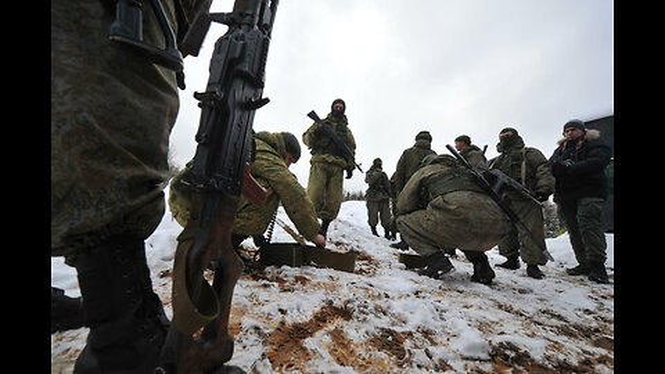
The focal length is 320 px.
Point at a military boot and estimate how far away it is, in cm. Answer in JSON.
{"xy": [65, 312], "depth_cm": 106.0}
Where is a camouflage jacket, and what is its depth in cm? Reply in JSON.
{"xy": [276, 193], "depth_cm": 177.9}
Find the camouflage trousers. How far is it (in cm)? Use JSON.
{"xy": [455, 223], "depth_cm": 204.0}
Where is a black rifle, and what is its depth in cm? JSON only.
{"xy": [499, 198], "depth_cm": 214.7}
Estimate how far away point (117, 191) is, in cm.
75.1
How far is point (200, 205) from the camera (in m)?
0.835
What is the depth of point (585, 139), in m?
2.818
